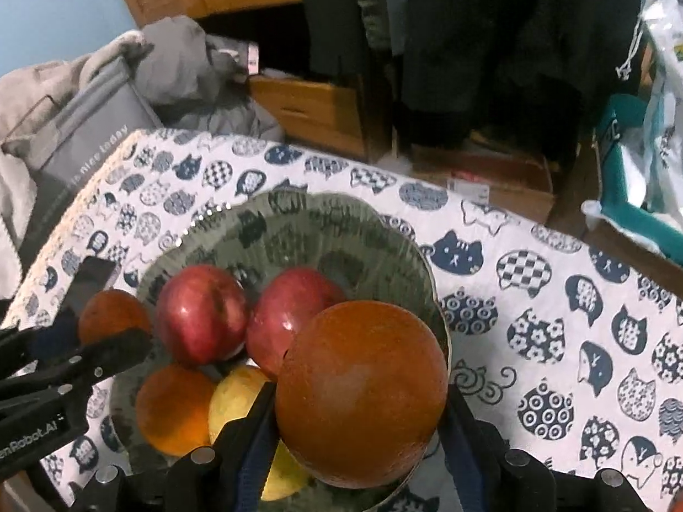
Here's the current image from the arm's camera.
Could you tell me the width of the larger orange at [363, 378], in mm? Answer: 48 millimeters or so.
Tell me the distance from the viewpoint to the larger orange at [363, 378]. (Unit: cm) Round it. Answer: 9 centimeters, roughly.
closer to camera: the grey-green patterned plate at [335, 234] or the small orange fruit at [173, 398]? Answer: Closer: the small orange fruit
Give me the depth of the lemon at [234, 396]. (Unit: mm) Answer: 173 millimeters or so.
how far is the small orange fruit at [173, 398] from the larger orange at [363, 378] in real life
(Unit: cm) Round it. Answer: 16 centimeters or so.
